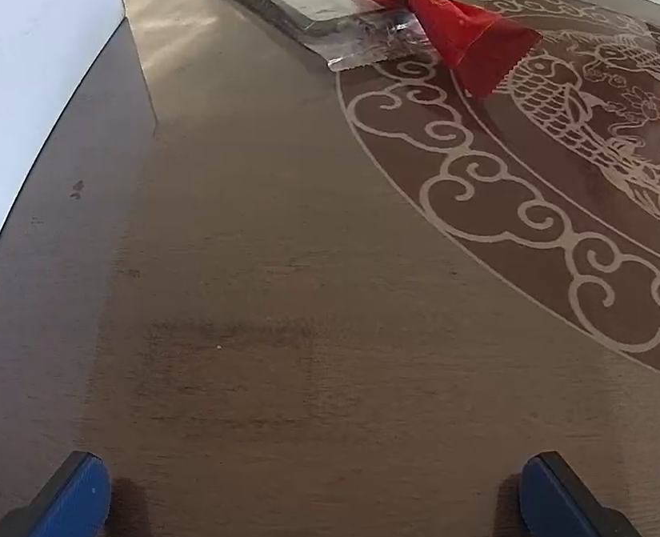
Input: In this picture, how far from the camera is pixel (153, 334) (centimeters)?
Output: 13.8 cm
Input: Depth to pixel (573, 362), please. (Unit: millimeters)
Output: 131 mm
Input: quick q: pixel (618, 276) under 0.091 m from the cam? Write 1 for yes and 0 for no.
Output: 0
